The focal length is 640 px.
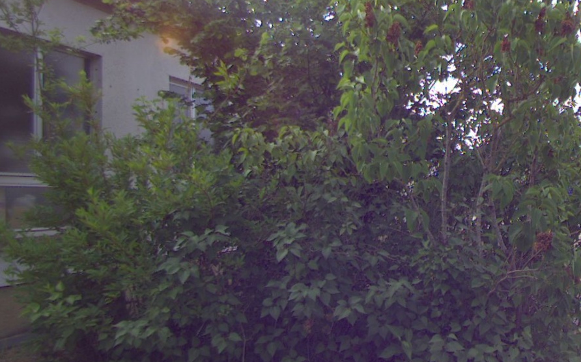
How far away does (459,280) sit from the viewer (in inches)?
152

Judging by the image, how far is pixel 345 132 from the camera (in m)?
3.17

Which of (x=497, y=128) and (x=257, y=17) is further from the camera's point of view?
(x=257, y=17)

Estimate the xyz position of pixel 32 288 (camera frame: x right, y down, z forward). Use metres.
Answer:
(-1.78, 0.74, 4.98)

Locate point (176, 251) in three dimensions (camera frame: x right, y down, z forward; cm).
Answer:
(-65, 40, 400)

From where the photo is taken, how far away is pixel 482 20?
3.14 metres

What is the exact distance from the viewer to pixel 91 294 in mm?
4878

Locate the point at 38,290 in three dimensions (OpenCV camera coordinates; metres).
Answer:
(-1.69, 0.73, 4.86)

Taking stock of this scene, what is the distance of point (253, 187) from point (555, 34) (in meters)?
2.69

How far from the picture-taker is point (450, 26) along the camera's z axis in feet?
10.3

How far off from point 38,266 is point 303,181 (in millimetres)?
1920

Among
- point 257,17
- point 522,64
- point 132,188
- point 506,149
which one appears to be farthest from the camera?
point 257,17

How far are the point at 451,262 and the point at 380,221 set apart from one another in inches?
28.7

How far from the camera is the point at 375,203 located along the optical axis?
4.68 meters

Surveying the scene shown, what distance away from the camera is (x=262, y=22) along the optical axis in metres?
4.91

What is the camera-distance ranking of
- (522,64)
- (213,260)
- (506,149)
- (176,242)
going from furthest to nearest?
(213,260) > (176,242) > (506,149) > (522,64)

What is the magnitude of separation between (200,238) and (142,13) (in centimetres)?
286

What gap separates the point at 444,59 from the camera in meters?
3.47

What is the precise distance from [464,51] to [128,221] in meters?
2.81

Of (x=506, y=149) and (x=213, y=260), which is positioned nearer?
(x=506, y=149)

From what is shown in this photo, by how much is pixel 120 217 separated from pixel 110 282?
0.50 m

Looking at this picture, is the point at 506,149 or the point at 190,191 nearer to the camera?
the point at 506,149

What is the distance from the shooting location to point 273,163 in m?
3.88
